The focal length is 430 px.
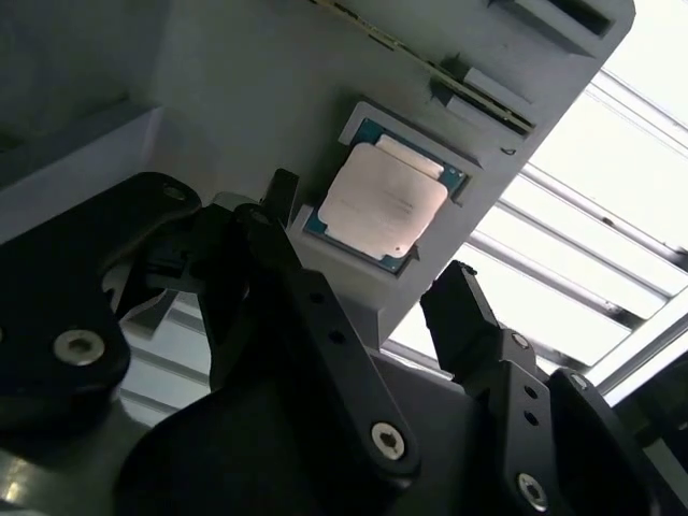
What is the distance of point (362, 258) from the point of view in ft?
0.622

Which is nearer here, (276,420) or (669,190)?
(276,420)

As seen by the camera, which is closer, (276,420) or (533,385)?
(276,420)

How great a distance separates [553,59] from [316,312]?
0.139 m

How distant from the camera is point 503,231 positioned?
0.201 metres

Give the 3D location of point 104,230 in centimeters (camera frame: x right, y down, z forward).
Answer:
(-4.5, -0.5, 8.0)

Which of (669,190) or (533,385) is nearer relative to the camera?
(533,385)

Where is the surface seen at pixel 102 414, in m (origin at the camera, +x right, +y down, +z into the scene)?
(-0.033, 0.022, 0.058)

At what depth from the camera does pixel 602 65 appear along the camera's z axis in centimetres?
15.7

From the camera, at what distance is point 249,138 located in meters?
0.175

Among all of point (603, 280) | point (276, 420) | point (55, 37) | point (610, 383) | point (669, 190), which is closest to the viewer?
point (276, 420)

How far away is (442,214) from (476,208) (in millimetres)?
15

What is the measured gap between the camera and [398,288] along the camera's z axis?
0.694 feet

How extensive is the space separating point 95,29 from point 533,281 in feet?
0.722

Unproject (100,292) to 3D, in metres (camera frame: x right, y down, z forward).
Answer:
(-0.038, 0.006, 0.067)

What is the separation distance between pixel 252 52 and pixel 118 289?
113 millimetres

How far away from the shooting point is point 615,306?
0.223 metres

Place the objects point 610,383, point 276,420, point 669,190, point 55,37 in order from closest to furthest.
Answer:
point 276,420 < point 55,37 < point 669,190 < point 610,383

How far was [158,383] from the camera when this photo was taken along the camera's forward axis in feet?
0.857

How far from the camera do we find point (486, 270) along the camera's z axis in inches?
8.36

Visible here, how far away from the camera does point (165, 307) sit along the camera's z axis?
0.647 ft

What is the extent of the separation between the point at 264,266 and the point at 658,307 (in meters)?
0.226

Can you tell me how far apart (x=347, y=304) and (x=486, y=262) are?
2.82 inches
